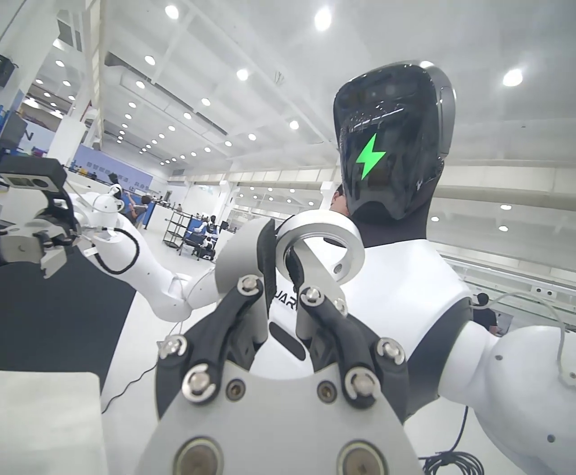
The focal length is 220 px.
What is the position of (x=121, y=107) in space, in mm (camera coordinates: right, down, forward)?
(-5285, -4415, 6761)

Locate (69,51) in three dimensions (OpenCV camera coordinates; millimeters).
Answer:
(-4991, -4445, 4408)

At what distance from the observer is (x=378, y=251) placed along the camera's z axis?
295 mm

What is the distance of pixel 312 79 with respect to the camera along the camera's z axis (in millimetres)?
4477

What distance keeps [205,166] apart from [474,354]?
9.32 meters

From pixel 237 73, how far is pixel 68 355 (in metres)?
5.87

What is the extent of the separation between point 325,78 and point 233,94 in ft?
8.18

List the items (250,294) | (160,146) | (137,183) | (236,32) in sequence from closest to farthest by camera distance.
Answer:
(250,294) < (236,32) < (137,183) < (160,146)

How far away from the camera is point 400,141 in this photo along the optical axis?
0.940ft

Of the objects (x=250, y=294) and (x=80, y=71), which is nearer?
(x=250, y=294)

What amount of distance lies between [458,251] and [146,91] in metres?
10.99

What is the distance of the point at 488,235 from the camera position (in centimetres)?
604.8

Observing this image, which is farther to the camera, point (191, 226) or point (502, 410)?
point (191, 226)

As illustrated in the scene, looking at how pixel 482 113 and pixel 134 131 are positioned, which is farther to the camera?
pixel 134 131

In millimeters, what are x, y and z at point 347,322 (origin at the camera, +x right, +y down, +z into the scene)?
(24, 30, 78)

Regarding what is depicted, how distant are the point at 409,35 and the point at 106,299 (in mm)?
5123

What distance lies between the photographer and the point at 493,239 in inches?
237.31

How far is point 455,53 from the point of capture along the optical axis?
3.19 metres

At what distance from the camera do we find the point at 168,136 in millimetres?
7571

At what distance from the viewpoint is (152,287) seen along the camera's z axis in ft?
1.73

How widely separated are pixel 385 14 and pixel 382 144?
456.2 cm

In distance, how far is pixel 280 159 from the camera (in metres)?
7.53

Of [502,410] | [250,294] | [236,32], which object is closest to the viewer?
[250,294]
